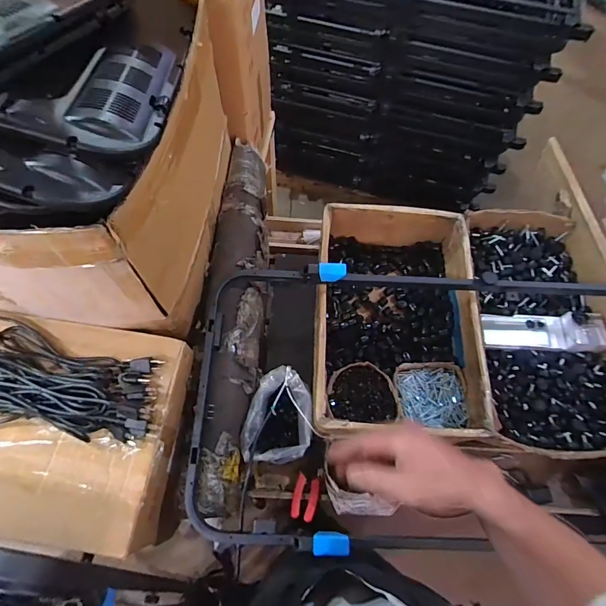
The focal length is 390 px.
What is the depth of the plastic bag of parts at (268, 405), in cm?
79.6
